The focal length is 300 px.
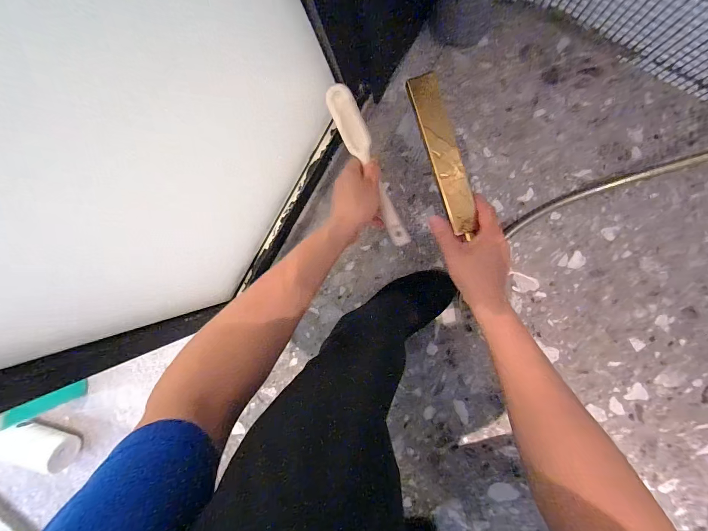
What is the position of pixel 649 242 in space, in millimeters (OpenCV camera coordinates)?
(459, -36, 469)

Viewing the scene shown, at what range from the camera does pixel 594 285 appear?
48.2cm

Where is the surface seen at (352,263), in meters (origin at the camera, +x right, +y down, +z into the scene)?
(-0.003, -0.003, 0.540)

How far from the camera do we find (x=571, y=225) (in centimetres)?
48.3

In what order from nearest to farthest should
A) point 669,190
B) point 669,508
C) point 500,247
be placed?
point 500,247 → point 669,190 → point 669,508

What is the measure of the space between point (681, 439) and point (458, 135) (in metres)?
0.604

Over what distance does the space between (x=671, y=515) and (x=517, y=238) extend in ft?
1.745

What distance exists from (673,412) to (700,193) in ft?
1.136

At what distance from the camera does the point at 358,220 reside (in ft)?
1.136

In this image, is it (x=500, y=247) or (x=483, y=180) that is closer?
(x=500, y=247)

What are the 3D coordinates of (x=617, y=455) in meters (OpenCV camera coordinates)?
(0.201, 0.145, 0.231)

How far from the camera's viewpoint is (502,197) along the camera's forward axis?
1.632 feet

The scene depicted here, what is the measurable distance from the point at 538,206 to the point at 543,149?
0.093m

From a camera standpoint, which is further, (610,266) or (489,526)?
(489,526)

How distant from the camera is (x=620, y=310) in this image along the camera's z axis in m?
0.480

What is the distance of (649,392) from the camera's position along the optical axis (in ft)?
1.598

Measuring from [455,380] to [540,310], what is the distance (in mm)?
183

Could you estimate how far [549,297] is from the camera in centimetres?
49.1

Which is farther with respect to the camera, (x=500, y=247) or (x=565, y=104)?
(x=565, y=104)

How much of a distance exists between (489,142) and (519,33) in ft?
0.568

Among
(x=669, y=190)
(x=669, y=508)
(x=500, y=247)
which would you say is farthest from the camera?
(x=669, y=508)

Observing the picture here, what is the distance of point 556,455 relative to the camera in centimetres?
24.0

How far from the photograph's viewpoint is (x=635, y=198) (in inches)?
18.49
